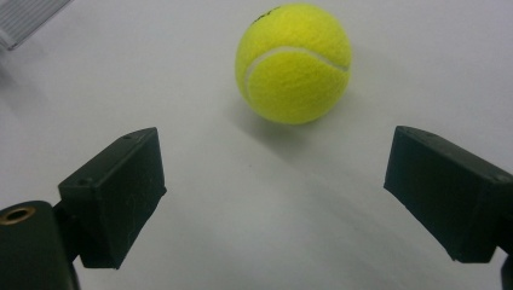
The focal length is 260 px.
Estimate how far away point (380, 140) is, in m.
0.157
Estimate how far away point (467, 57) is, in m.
0.165
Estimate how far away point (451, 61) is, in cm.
16.7
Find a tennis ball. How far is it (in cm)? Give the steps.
Pixel: (293, 62)
Opposite edges: (236, 64), (350, 64)
Span in the image = 350 - 236 = 114 px
Actual span ≈ 5.9 cm
Depth = focal length × actual span / span in the image = 260 × 5.9 / 114 = 13.5 cm
